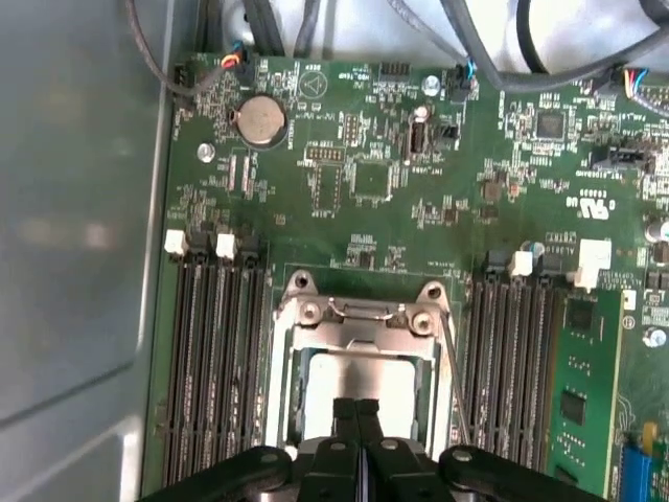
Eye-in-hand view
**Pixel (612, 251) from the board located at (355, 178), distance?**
112 mm

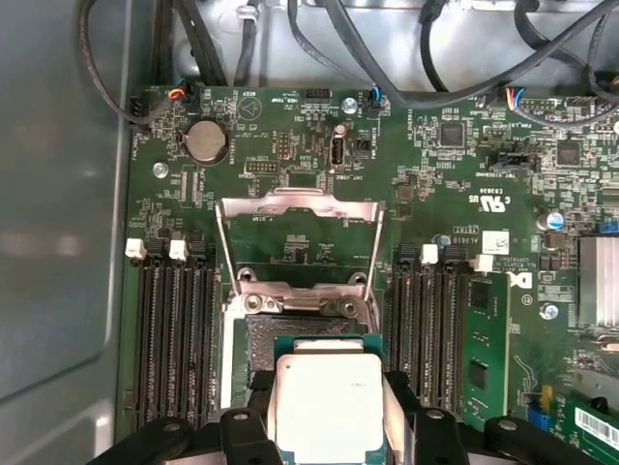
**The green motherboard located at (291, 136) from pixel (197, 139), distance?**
46 mm

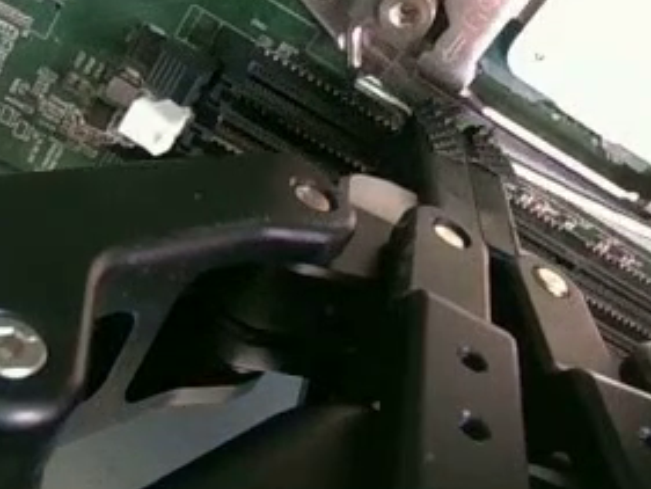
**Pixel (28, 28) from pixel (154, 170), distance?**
68 mm

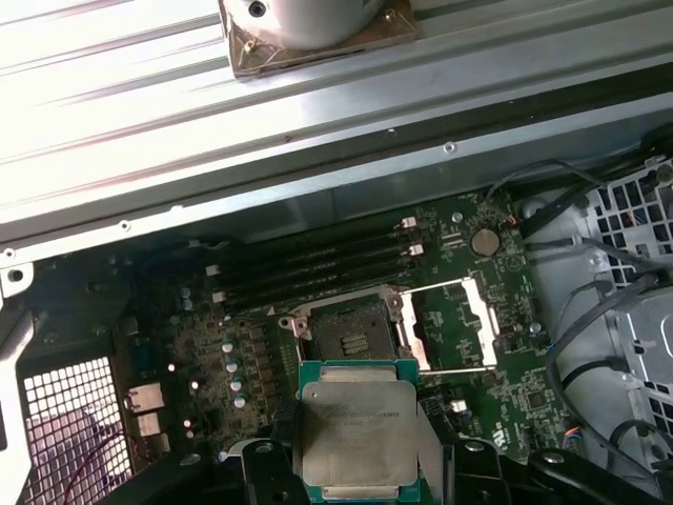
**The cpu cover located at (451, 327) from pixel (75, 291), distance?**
246 mm

